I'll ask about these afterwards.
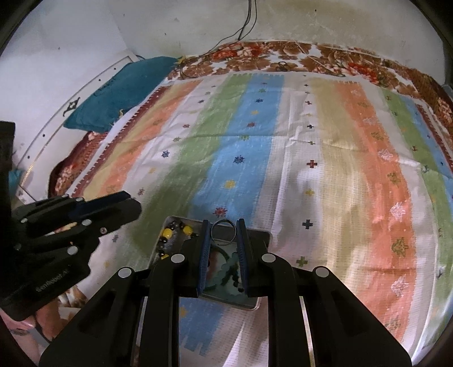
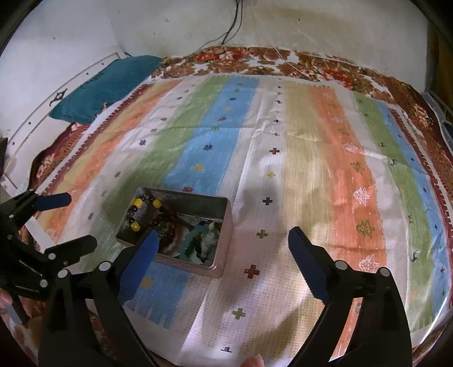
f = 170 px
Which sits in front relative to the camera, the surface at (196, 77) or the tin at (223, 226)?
the tin at (223, 226)

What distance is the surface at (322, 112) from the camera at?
roughly 0.428 m

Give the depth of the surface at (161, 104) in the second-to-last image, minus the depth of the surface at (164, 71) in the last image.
-0.170 m

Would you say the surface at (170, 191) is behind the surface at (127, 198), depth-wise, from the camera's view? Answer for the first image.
yep

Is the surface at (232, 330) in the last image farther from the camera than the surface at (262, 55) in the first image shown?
nope

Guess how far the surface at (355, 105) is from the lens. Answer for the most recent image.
roughly 0.451 m

